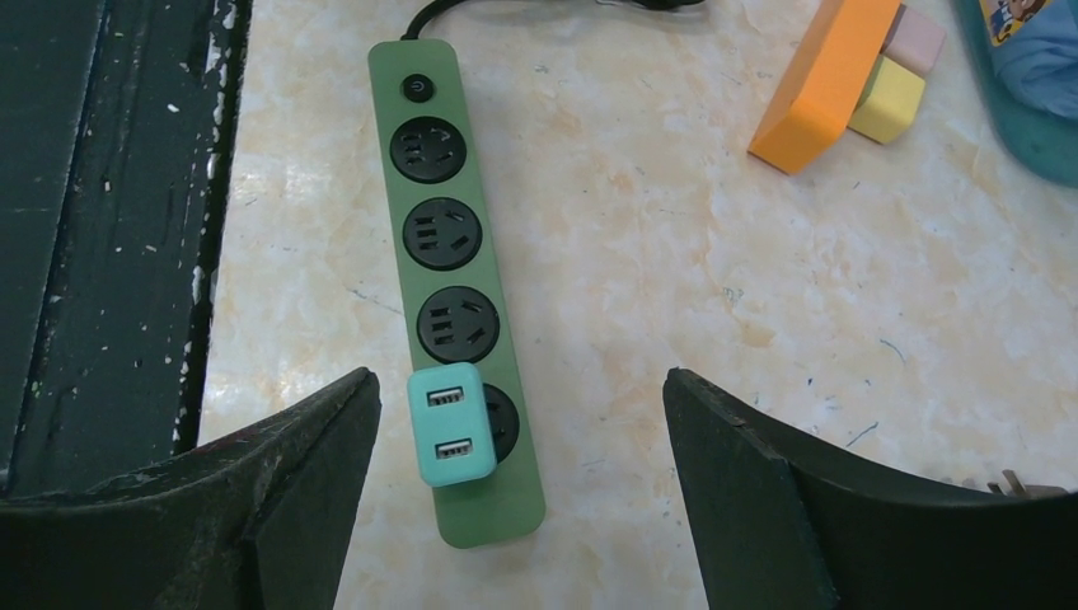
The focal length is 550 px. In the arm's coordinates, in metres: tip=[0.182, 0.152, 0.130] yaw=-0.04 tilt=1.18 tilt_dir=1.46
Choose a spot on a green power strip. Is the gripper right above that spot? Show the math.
Green power strip: pixel (492, 508)
Where the gripper would land: (490, 419)
Gap right in the image: about 0.001 m
Gap up in the image: about -0.037 m
Image right, in the arm's axes = (cos(yaw), sin(yaw)) = (cos(-0.04), sin(-0.04)) = (0.999, -0.040)
Image up, in the arm's axes = (-sin(yaw), cos(yaw)) = (0.040, 0.999)
Move = gap right * image right + gap up * image up = 0.001 * (0.999, -0.040) + (-0.037) * (0.040, 0.999) = (0.000, -0.037) m
New position = tip + move = (0.182, 0.152) + (0.000, -0.037) = (0.182, 0.115) m
Distance to move = sqrt(0.000^2 + (-0.037)^2) = 0.037 m
Lined up (within 0.02 m)? 0.037 >= 0.02, so no
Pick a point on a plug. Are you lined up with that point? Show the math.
Plug: pixel (446, 400)
Where the gripper would land: (490, 419)
Gap right in the image: about -0.020 m
Gap up in the image: about 0.001 m
Image right, in the arm's axes = (cos(yaw), sin(yaw)) = (cos(-0.04), sin(-0.04)) = (0.999, -0.040)
Image up, in the arm's axes = (-sin(yaw), cos(yaw)) = (0.040, 0.999)
Move = gap right * image right + gap up * image up = -0.020 * (0.999, -0.040) + 0.001 * (0.040, 0.999) = (-0.020, 0.002) m
New position = tip + move = (0.182, 0.152) + (-0.020, 0.002) = (0.162, 0.154) m
Distance to move = sqrt((-0.020)^2 + 0.002^2) = 0.02010 m
Lined up (within 0.02 m)? 0.02010 >= 0.02, so no
